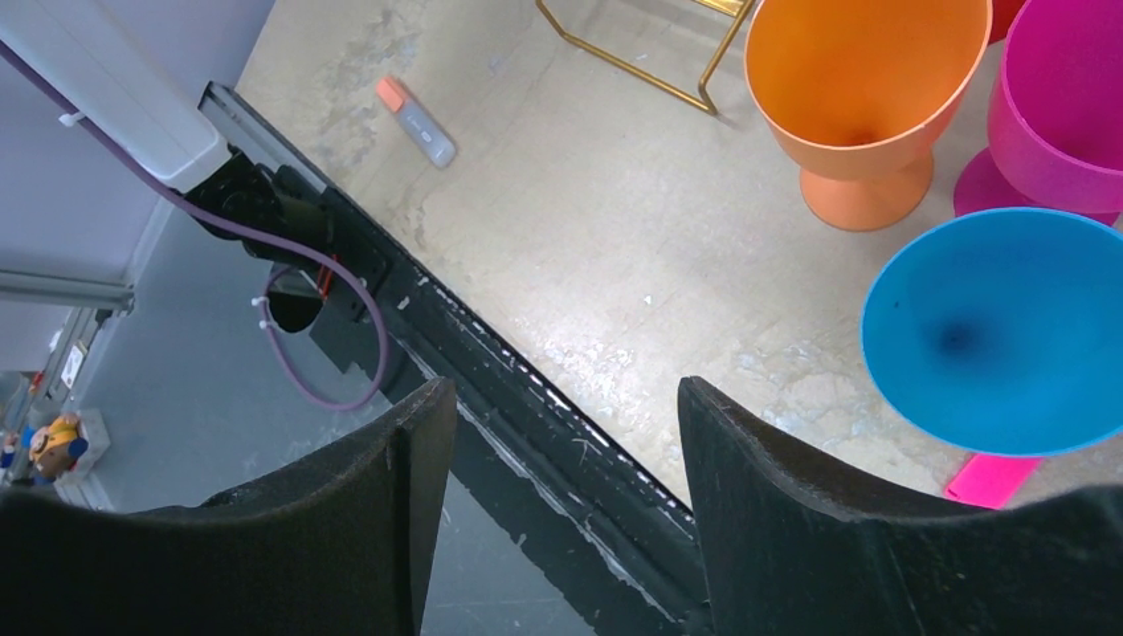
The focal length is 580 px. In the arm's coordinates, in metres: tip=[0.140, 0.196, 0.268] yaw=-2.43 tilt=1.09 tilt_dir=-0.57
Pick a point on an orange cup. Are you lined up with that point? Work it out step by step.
Orange cup: at (860, 65)
Going straight down, the gripper lands at: (758, 390)
Error right in the image: about 0.072 m
Error up in the image: about 0.152 m
Image right, in the arm's axes = (cos(yaw), sin(yaw)) = (cos(-2.43), sin(-2.43)) = (-0.757, -0.653)
Image up, in the arm's axes = (-sin(yaw), cos(yaw)) = (0.653, -0.757)
Move = error right * image right + error up * image up = 0.072 * (-0.757, -0.653) + 0.152 * (0.653, -0.757) = (0.045, -0.162) m
Goal = tip + move = (0.140, 0.196) + (0.045, -0.162) = (0.185, 0.034) m
Length of the move = sqrt(0.045^2 + (-0.162)^2) = 0.168 m
Lined up (within 0.02 m)? 0.168 >= 0.02, so no
